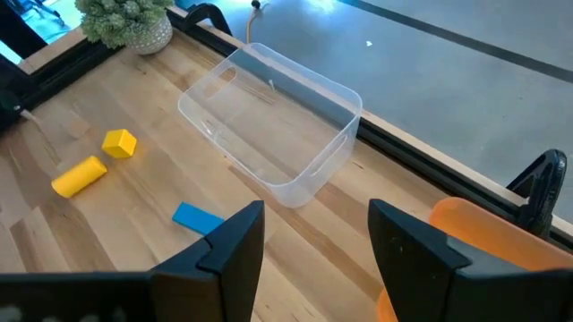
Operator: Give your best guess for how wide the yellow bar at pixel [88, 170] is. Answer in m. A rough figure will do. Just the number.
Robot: 0.03
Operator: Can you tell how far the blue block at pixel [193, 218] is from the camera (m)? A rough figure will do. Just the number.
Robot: 0.35
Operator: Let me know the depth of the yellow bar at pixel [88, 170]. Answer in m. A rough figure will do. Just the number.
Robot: 0.40
